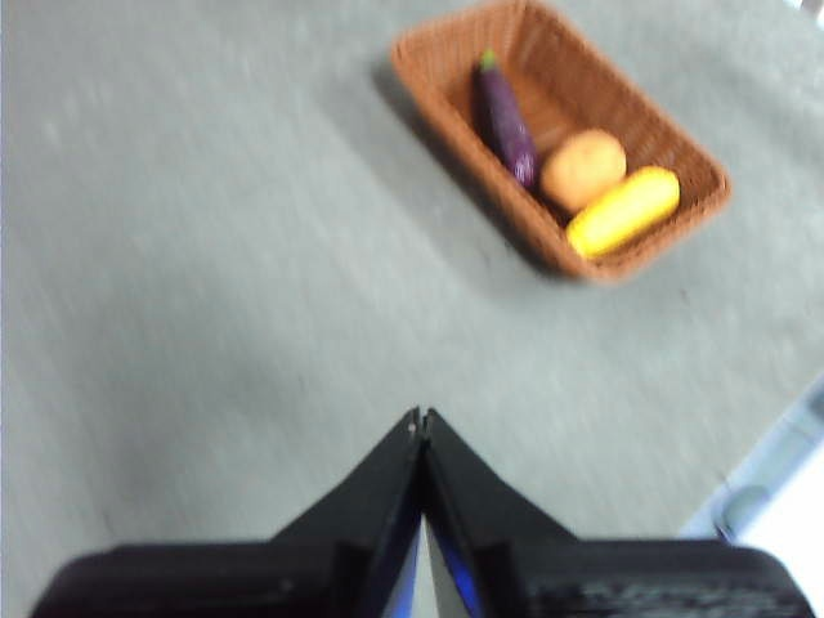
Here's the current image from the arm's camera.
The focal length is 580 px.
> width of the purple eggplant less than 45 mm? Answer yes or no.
yes
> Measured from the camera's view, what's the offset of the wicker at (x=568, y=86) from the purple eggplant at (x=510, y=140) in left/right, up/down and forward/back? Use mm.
71 mm to the right / 78 mm up / 81 mm forward
